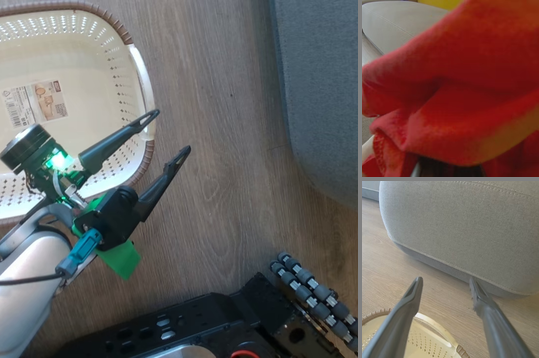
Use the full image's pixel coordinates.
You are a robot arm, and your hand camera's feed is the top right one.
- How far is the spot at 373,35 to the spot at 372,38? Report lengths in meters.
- My estimate is 0.062 meters.
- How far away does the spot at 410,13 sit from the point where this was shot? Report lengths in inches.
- Roughly 25.0 inches from the viewpoint.
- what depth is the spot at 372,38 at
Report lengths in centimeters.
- It's 88.3 centimeters away.
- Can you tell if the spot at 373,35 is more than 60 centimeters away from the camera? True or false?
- True
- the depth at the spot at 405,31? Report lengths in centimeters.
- 51.4 centimeters.
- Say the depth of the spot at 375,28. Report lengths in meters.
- The camera is 0.763 meters from the spot at 375,28.
